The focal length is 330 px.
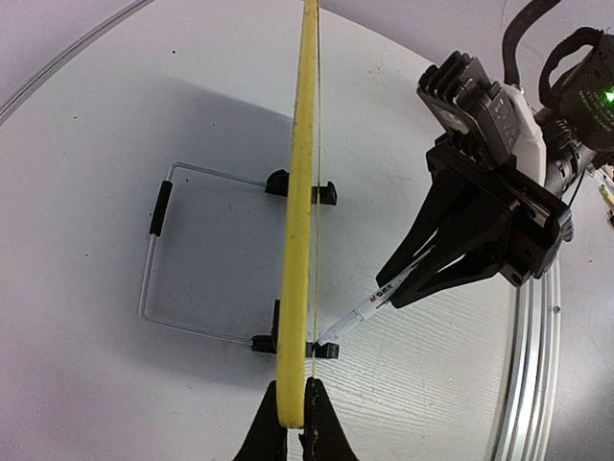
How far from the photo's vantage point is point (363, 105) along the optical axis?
1.418 feet

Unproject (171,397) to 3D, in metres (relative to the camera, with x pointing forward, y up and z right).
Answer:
(0.228, -0.140, -0.104)

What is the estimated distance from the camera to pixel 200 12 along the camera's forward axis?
45.1 centimetres

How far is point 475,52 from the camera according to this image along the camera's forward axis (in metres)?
0.54

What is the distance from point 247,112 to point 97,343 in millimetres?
295

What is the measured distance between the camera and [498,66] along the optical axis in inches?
21.15

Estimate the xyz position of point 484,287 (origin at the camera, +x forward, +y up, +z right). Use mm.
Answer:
(352, -77, 227)

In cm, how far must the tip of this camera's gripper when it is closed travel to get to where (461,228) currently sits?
12.3

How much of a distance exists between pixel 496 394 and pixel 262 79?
0.49m

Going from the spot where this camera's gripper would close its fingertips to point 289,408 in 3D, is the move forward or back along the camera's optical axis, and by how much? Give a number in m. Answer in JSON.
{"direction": "back", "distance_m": 0.034}

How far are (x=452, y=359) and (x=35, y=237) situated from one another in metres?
0.44

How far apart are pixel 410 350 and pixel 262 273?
0.16 meters

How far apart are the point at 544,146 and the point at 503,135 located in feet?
0.12

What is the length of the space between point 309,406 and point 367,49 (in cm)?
57.1

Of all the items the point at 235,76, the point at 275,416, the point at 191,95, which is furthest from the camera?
the point at 235,76

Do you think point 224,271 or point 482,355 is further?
point 482,355

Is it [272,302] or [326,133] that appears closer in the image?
[272,302]

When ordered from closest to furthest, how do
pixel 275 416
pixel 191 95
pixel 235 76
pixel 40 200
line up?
pixel 275 416 < pixel 40 200 < pixel 191 95 < pixel 235 76

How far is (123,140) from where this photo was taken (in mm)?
316

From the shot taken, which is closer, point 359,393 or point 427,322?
point 359,393

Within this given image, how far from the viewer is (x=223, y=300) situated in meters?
0.28

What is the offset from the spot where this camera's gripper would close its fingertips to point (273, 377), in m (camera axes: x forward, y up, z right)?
(0.162, -0.078, -0.021)

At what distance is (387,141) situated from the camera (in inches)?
16.19

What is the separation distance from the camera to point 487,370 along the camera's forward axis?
1.001 ft

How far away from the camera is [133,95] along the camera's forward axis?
345 mm

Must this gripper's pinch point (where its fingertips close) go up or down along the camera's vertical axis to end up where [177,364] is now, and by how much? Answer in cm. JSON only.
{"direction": "down", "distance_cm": 6.3}

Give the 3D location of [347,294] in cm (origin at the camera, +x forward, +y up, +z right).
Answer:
(30.5, -6.6, 4.7)
